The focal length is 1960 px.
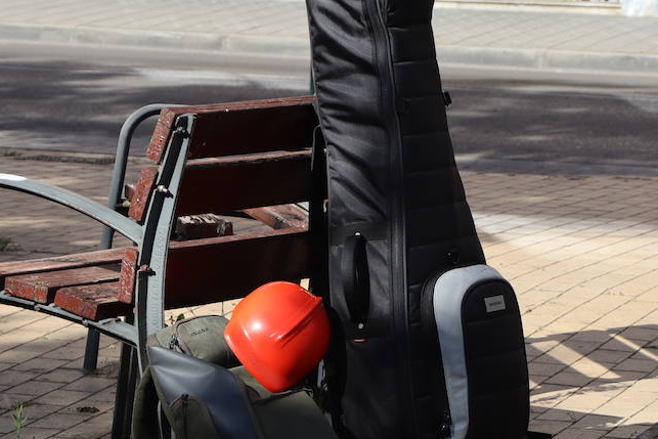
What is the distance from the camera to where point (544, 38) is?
56.4 ft

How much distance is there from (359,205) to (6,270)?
936 mm

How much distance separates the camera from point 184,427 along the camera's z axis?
172 inches

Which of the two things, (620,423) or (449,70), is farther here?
(449,70)

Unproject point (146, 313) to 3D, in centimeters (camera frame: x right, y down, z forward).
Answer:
(-43, 22, 459)

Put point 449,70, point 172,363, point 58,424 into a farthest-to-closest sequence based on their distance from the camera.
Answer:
point 449,70 → point 58,424 → point 172,363

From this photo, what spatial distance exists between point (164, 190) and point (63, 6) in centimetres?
1491

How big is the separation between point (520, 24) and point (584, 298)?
37.7 feet

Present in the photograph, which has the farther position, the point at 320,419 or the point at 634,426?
the point at 634,426

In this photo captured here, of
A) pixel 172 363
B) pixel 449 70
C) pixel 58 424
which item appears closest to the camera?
pixel 172 363

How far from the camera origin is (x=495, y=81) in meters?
14.9

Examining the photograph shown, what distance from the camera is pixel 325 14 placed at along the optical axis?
15.2ft

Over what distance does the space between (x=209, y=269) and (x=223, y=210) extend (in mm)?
155

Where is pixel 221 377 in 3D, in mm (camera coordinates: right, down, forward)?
(-239, 350, 4363)

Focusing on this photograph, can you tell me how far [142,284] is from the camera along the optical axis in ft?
15.1

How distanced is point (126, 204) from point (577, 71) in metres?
10.2

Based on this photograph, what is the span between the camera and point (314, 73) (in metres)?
4.67

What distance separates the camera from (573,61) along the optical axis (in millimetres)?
16261

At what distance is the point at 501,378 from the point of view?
4.60 meters

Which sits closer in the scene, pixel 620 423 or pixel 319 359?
pixel 319 359

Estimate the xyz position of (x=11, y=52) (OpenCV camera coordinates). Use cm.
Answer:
(-264, -139, 1626)

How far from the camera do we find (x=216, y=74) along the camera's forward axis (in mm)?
14618

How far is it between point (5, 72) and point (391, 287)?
10.6 meters
